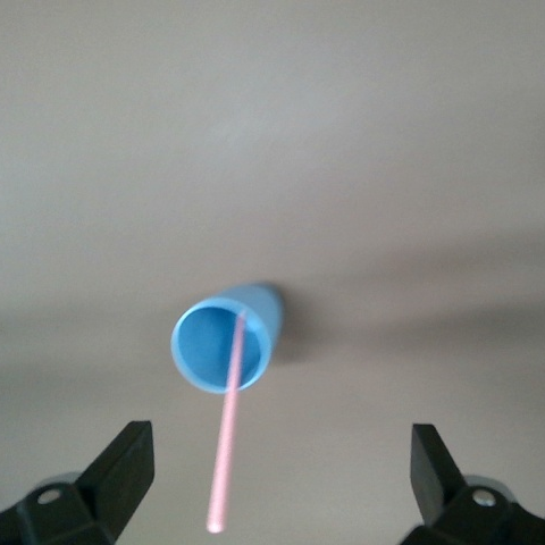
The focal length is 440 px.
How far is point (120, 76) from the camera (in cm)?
41.9
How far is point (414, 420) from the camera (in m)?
0.46
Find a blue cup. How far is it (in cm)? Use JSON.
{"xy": [203, 329], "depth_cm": 40.6}
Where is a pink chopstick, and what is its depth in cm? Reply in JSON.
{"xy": [224, 460], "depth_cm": 33.9}
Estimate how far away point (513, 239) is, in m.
0.40
